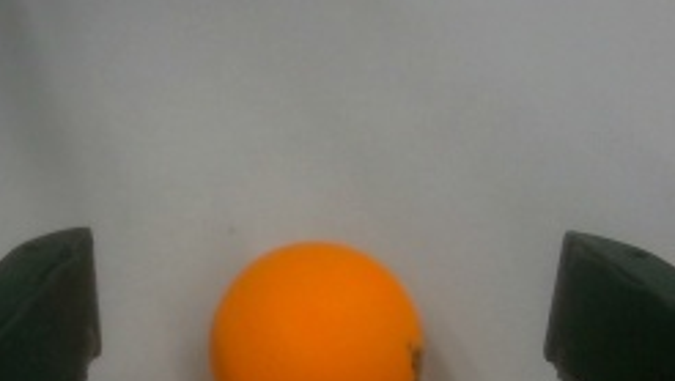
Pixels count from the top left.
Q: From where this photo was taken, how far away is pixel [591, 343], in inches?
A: 3.6 inches
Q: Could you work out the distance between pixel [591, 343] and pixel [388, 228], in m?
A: 0.071 metres
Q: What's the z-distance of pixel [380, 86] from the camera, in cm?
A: 18.4 centimetres
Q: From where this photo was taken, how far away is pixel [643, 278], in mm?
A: 84 millimetres
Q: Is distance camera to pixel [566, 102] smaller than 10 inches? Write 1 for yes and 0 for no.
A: 1
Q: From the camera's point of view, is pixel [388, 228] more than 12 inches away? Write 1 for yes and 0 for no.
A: 0
